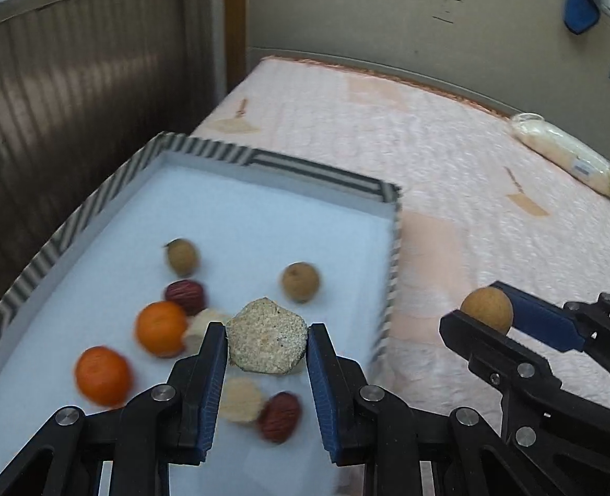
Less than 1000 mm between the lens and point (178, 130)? Yes.
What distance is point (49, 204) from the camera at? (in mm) It's roughly 284 mm from the lens.
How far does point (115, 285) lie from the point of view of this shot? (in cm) Looks like 19.6 cm.
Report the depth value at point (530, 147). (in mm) About 475 mm.
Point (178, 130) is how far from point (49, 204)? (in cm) My estimate is 34.8 cm.
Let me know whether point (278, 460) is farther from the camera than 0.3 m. No.
